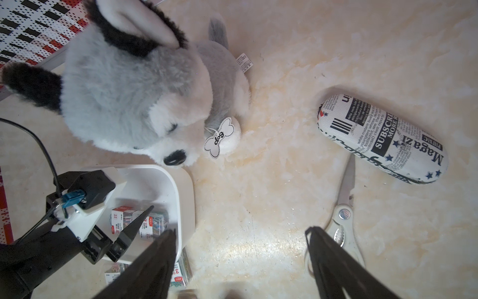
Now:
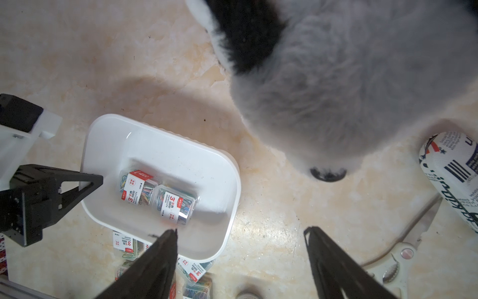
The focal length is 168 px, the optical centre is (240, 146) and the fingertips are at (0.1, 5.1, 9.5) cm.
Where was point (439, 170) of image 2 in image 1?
[328, 130]
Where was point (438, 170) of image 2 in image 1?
[328, 130]
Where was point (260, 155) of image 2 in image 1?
[203, 166]
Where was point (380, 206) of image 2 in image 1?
[310, 177]
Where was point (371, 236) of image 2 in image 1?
[312, 208]
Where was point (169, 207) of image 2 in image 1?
[144, 227]
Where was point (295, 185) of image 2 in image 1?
[237, 182]
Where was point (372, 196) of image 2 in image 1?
[300, 172]
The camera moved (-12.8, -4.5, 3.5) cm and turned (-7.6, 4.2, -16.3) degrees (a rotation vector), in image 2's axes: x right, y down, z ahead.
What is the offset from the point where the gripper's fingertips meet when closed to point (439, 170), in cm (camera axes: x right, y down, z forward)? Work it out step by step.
In image 1: (328, 130)
Lens distortion: small
Without the rotation = (328, 130) rotated by (7.6, -4.2, 16.3) degrees = (318, 132)
Parallax in x = 318 − 439 = -121 px
Pixels from centre = 318 − 240 = 78 px
Depth = (focal length × move right − pixels from centre × move ahead) ÷ parallax = (168 × (-12.8) − 78 × 3.5) ÷ (-121) = (-2150.4 − 273) ÷ (-121) = -2423.4 ÷ (-121) = 20.0 cm
Right of the camera ≈ 23.8 cm
Down from the camera ≈ 2.6 cm
From the fingertips = (right, down, depth) − fingertips = (23.8, 2.6, 20.0) − (0.1, 5.1, 9.5) = (23.7, -2.5, 10.5) cm
Between the fingers? no
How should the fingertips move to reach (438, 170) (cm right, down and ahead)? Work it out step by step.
In image 1: (328, 130)
Lens distortion: small
Without the rotation = (328, 130) rotated by (7.6, -4.2, 16.3) degrees = (318, 132)
Parallax in x = 318 − 438 = -120 px
Pixels from centre = 318 − 240 = 78 px
Depth = (focal length × move right − pixels from centre × move ahead) ÷ parallax = (168 × (-12.8) − 78 × 3.5) ÷ (-120) = (-2150.4 − 273) ÷ (-120) = -2423.4 ÷ (-120) = 20.2 cm
Right of the camera ≈ 23.9 cm
Down from the camera ≈ 2.7 cm
From the fingertips = (right, down, depth) − fingertips = (23.9, 2.7, 20.2) − (0.1, 5.1, 9.5) = (23.8, -2.4, 10.7) cm
Between the fingers? no
